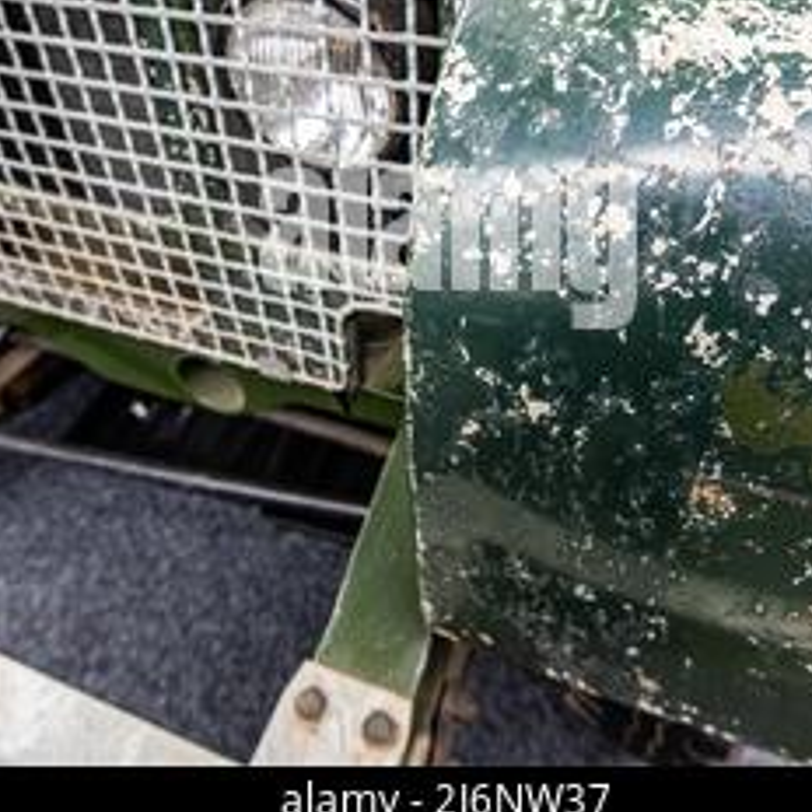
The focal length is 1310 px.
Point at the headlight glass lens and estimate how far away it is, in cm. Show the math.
Location: (309, 82)
Opposite edges: (250, 5), (372, 159)
Apparent size = √((372 - 250)² + (159 - 5)²) = 196 px
True size ≈ 13.5 cm
Depth = focal length · true size / apparent size = 1310 · 13.5 / 196 = 90.2 cm
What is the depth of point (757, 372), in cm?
70.5
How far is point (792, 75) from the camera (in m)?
0.703
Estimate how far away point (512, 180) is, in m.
0.730
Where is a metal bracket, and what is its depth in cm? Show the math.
Location: (369, 652)
Opposite edges: (337, 761), (407, 435)
Apparent size = √((407 - 337)² + (761 - 435)²) = 333 px
True size ≈ 22.4 cm
Depth = focal length · true size / apparent size = 1310 · 22.4 / 333 = 88.1 cm
